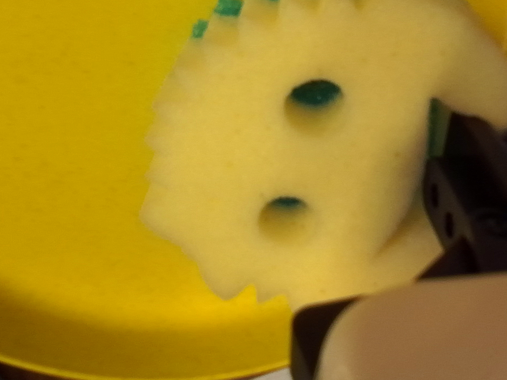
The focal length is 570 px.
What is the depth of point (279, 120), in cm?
14.3
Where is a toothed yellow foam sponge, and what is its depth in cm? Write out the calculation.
Pixel: (314, 67)
Opposite edges: (183, 50), (418, 192)
Size in the image = √((418 - 183)² + (192 - 50)²) = 275 px
True size ≈ 7.2 cm
Depth = focal length · true size / size in the image = 570 · 7.2 / 275 = 14.9 cm
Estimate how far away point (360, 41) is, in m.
0.134
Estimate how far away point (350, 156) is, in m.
0.147
